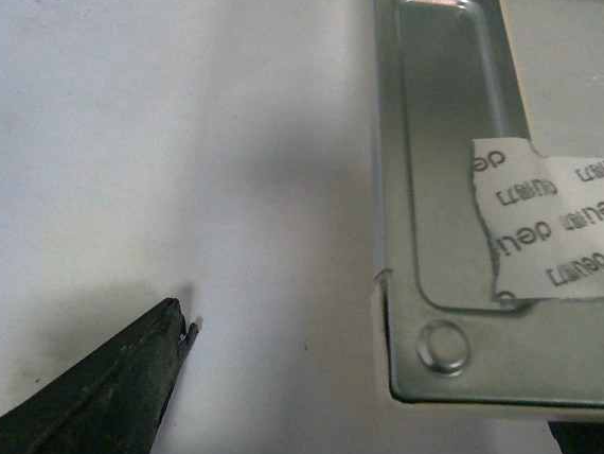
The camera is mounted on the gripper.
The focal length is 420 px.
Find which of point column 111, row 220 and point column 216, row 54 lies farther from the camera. point column 216, row 54
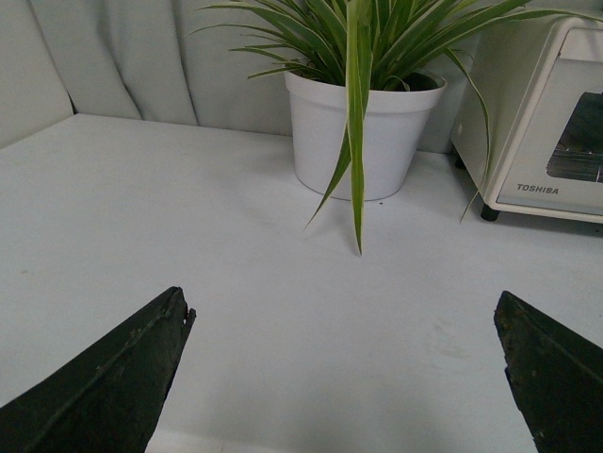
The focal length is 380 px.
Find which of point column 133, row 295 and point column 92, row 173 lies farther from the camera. point column 92, row 173
